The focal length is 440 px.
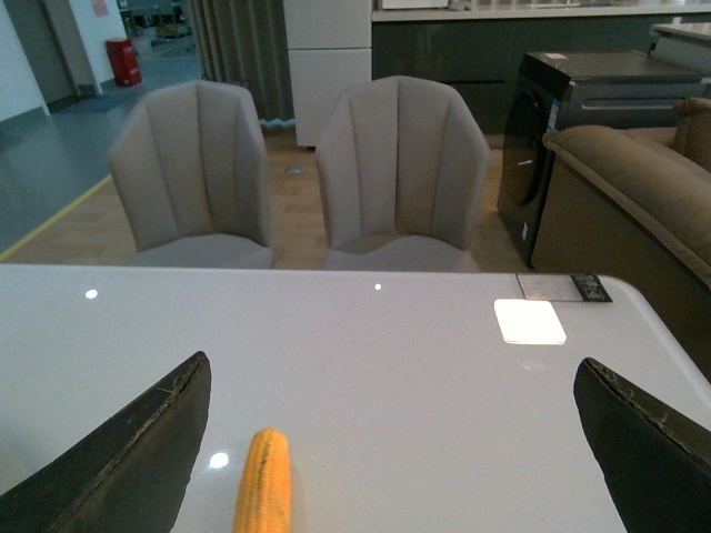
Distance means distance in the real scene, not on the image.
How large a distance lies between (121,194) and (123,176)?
6.0 cm

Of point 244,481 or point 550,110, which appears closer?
point 244,481

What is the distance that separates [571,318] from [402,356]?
0.274 m

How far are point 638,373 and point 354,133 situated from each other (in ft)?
3.026

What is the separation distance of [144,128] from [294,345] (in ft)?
2.996

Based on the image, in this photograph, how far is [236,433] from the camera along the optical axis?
0.487 m

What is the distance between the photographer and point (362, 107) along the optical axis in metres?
1.199

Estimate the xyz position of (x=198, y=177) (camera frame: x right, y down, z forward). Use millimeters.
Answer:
(-467, -281, 1308)

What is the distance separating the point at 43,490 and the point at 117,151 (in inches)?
52.32

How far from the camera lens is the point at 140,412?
78 millimetres

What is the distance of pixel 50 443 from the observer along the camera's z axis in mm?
480

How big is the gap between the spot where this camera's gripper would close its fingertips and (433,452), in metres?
0.420

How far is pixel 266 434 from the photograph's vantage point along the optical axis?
0.434 metres

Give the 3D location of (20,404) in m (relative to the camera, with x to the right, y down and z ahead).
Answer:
(-0.407, 0.161, 0.531)

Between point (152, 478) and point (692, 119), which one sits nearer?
point (152, 478)

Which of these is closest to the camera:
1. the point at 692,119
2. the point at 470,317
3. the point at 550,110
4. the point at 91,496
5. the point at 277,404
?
the point at 91,496

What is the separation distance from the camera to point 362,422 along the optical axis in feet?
1.665

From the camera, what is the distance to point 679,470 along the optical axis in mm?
72

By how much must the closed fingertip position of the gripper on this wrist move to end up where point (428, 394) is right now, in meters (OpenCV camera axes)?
(0.081, 0.129, 0.444)

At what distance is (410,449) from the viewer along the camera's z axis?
478mm

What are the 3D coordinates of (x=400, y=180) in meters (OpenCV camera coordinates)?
(0.132, -0.270, 1.308)

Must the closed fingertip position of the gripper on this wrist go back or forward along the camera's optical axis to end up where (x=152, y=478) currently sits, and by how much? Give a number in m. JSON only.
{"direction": "back", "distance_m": 0.024}

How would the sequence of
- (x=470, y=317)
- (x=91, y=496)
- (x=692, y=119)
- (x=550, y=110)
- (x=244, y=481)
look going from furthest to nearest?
(x=550, y=110) → (x=692, y=119) → (x=470, y=317) → (x=244, y=481) → (x=91, y=496)

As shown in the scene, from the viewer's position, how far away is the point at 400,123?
48.13 inches

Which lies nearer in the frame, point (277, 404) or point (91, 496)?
point (91, 496)

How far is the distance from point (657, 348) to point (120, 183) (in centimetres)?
129.2

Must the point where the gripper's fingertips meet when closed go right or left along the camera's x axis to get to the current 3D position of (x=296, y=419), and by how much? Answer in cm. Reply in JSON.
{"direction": "left", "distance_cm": 7.7}
